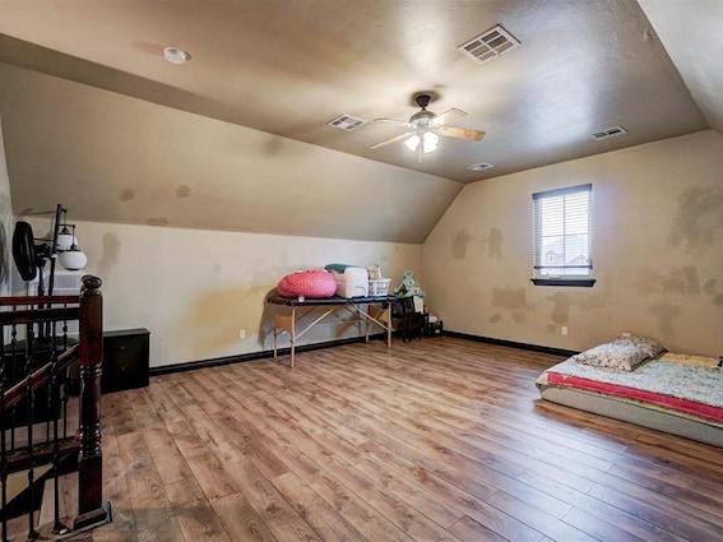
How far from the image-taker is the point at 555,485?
2137 mm

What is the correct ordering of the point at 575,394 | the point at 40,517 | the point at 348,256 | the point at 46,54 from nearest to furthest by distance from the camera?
the point at 40,517, the point at 46,54, the point at 575,394, the point at 348,256

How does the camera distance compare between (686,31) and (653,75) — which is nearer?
(686,31)

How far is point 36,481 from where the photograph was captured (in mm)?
2438

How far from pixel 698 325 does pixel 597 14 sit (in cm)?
384

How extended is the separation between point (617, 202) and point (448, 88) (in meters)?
3.17

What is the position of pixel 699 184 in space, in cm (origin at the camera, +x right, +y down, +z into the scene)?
(386, -99, 409)

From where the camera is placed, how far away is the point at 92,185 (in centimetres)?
380

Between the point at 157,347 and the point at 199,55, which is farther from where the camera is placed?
the point at 157,347

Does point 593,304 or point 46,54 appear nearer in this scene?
point 46,54

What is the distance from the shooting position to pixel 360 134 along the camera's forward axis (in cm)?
408

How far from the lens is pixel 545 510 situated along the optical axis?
6.25 feet

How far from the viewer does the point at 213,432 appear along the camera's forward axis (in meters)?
2.82

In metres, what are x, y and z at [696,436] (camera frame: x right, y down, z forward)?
(2.52, 1.25, 2.69)

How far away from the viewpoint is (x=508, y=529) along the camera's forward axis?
1.76 meters

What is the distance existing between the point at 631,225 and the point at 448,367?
2980 mm

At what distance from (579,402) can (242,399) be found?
3.17 meters

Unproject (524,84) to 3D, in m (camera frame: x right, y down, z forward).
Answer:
(1.35, -1.54, 2.97)

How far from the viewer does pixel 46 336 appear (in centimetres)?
331

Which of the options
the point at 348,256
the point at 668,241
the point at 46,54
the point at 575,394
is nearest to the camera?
the point at 46,54

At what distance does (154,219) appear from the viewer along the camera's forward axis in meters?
4.40

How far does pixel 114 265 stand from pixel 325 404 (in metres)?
2.97

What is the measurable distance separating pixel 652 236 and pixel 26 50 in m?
6.34
